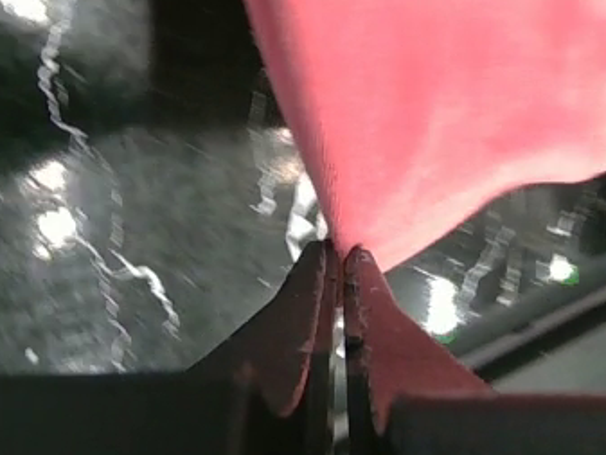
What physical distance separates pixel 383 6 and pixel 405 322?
0.101 meters

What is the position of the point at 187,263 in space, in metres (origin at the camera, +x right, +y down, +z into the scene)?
(-0.032, 0.010, 0.202)

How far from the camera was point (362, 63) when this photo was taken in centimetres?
17.0

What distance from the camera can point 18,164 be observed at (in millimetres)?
165

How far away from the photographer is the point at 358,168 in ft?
0.542

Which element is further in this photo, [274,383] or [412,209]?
[412,209]

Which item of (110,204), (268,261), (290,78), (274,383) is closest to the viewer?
(274,383)

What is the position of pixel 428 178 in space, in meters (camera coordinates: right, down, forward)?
(0.032, -0.013, 0.178)

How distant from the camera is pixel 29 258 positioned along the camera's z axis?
0.577 ft

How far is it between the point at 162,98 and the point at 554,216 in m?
0.186

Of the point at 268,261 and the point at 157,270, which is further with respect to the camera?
the point at 268,261

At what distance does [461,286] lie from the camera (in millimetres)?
276

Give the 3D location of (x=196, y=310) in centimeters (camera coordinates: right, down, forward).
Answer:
(-3.1, 2.4, 21.0)

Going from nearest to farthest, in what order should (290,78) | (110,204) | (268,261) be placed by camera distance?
(290,78) → (110,204) → (268,261)

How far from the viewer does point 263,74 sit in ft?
0.619

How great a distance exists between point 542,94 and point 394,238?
0.072 m

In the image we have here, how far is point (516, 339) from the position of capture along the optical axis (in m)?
0.318

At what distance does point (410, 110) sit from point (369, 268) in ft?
0.219

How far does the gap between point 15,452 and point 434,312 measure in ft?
0.818

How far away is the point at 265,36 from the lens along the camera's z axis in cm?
15.8

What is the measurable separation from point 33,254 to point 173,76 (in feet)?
0.181

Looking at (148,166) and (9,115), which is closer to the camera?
(9,115)

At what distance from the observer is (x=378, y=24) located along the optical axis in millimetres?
172
